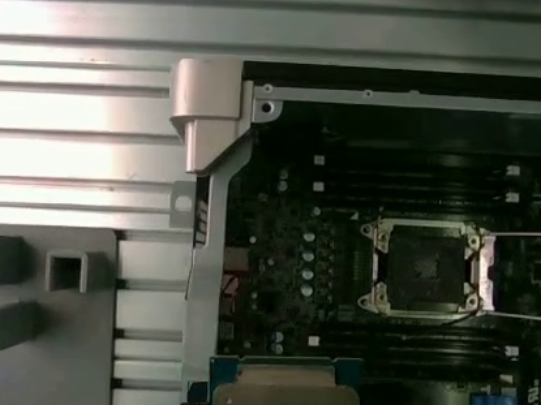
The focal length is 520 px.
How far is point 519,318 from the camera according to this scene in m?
0.398

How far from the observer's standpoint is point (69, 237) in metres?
0.410

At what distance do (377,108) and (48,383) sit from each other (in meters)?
0.325

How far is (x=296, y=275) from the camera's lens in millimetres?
396

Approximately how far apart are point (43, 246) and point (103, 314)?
0.073 meters

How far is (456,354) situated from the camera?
394 mm

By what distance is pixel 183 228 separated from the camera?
419 millimetres

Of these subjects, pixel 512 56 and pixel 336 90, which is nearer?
pixel 336 90

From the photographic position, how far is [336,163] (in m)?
0.400

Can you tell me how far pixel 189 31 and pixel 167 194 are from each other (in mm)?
138

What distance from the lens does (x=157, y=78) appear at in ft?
1.412

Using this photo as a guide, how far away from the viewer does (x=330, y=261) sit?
15.65 inches

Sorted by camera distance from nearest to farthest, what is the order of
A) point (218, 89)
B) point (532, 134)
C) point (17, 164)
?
point (218, 89) → point (532, 134) → point (17, 164)

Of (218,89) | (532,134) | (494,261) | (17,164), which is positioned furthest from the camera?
(17,164)

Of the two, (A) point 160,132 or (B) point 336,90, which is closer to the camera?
(B) point 336,90

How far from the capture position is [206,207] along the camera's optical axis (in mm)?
268

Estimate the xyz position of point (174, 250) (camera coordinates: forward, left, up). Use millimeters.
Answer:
(417, 78, -39)

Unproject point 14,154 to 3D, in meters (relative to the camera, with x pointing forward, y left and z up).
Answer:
(0.420, 0.211, 0.040)

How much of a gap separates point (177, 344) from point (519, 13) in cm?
39.8

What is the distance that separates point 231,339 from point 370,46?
266 mm

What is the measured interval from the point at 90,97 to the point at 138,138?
0.054 metres

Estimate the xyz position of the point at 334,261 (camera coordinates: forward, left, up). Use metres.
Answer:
(0.394, -0.048, -0.045)
